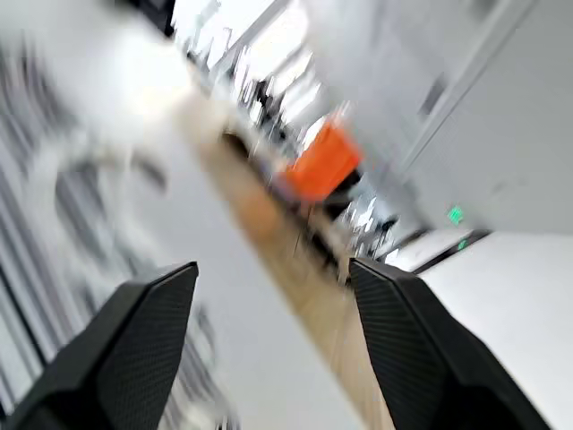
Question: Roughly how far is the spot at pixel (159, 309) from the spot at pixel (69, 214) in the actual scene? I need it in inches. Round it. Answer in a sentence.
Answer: As the crow flies, the spot at pixel (159, 309) to the spot at pixel (69, 214) is 6 inches.

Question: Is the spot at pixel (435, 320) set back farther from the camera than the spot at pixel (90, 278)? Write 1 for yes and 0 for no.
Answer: 0

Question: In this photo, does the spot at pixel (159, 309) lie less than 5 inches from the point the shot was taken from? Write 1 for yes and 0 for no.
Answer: 1

